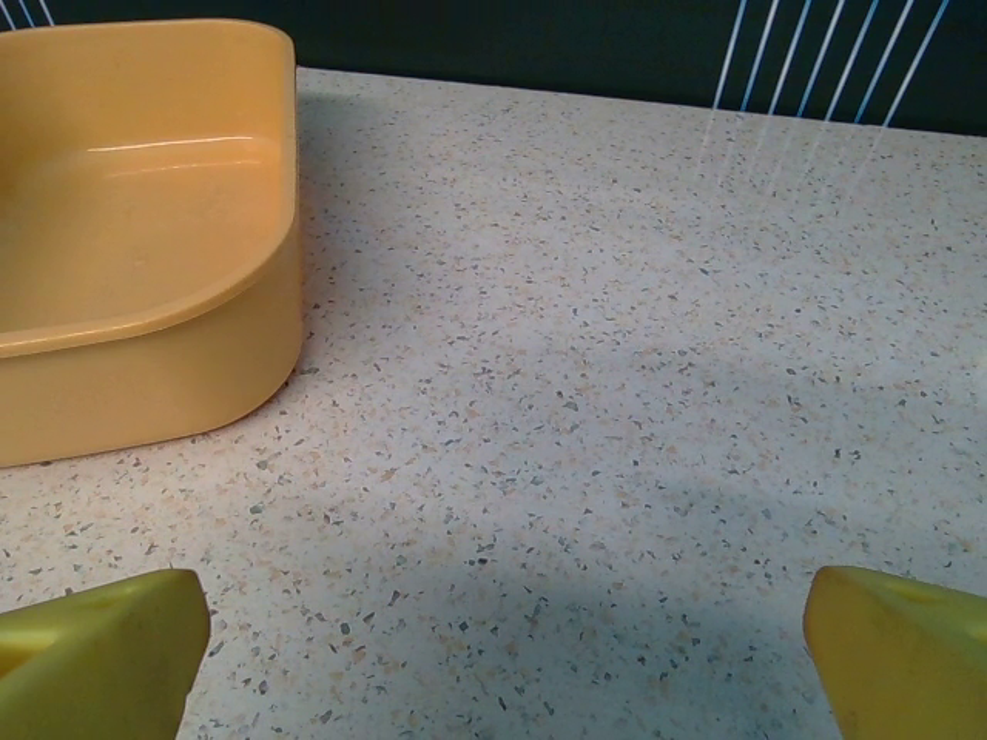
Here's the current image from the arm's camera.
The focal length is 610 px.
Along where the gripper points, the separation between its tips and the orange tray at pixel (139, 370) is 8.0 cm.
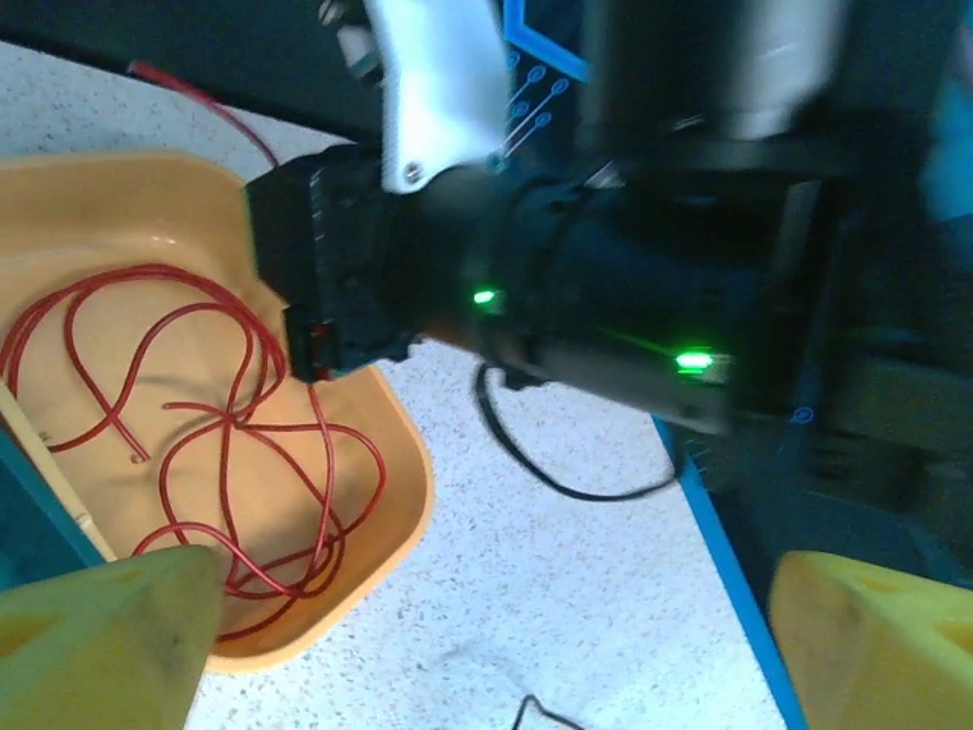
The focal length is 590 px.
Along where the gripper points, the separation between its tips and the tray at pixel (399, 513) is 18.6 cm.
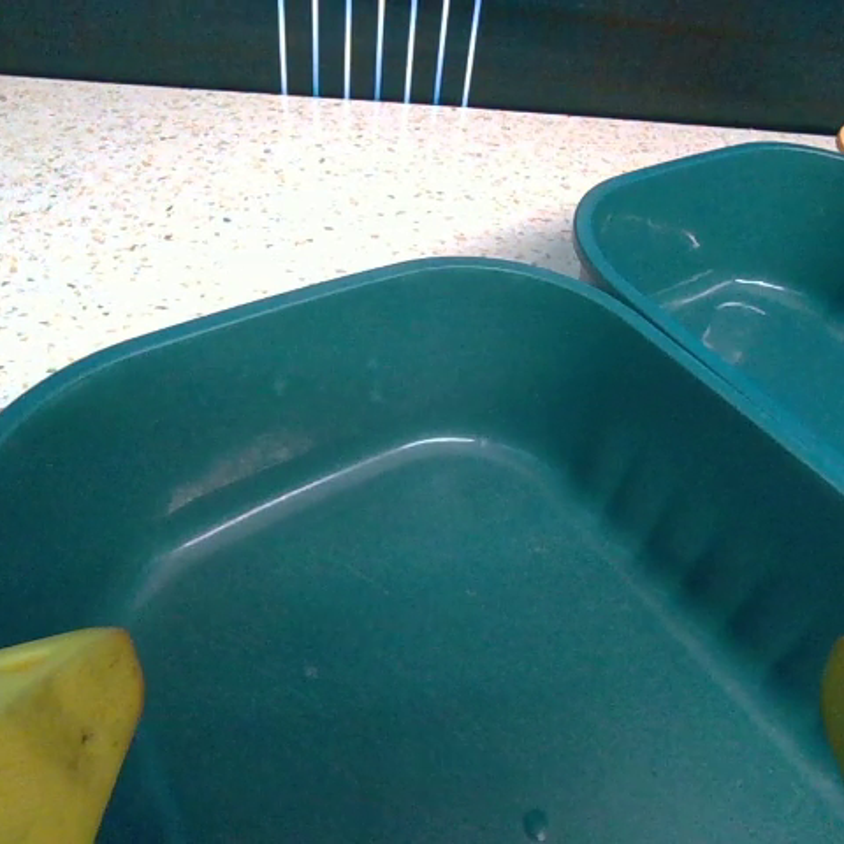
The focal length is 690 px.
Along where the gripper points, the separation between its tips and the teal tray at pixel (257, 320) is 8.7 cm.
